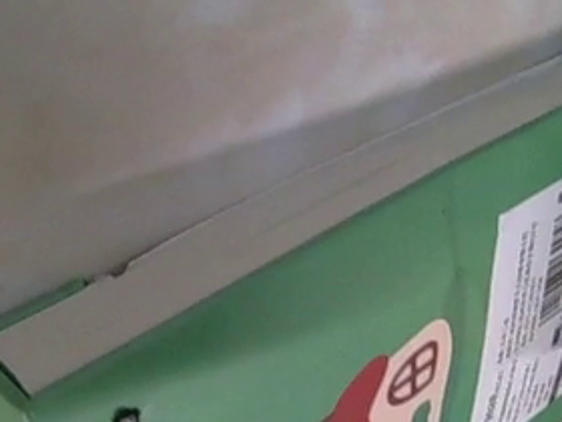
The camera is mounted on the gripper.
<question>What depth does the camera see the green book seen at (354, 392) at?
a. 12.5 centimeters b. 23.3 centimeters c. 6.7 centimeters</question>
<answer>a</answer>
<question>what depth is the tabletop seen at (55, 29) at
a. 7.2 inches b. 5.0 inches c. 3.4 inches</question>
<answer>c</answer>
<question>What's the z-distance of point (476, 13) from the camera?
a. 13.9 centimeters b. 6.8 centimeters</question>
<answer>a</answer>
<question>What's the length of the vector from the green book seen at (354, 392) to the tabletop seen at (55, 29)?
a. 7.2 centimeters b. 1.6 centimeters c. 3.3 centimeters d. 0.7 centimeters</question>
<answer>a</answer>
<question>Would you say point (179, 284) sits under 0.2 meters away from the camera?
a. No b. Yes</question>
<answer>b</answer>
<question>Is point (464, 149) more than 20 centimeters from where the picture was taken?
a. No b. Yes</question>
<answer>a</answer>
